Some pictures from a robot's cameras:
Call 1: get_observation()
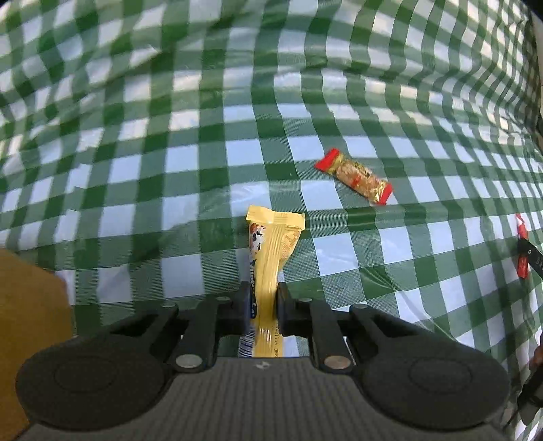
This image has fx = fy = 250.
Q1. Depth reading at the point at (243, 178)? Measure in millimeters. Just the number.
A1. 211

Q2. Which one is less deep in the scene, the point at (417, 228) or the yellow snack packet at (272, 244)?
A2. yellow snack packet at (272, 244)

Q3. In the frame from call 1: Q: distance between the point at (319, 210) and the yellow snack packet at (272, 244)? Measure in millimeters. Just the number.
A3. 70

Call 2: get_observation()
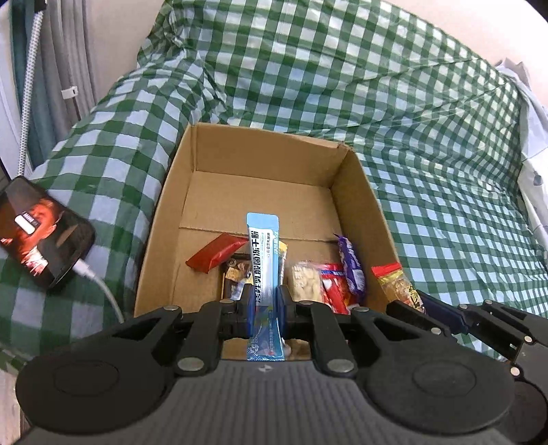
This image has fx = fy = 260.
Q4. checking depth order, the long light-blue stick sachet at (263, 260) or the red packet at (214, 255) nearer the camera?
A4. long light-blue stick sachet

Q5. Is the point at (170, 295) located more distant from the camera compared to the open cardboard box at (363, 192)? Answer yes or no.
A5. no

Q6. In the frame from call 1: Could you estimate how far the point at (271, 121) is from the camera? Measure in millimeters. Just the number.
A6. 244

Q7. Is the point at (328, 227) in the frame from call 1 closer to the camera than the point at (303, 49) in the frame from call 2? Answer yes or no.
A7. yes

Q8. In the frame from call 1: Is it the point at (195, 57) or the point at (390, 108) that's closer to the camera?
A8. point at (195, 57)

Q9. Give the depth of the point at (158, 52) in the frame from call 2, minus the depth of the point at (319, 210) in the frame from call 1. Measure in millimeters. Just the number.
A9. 306

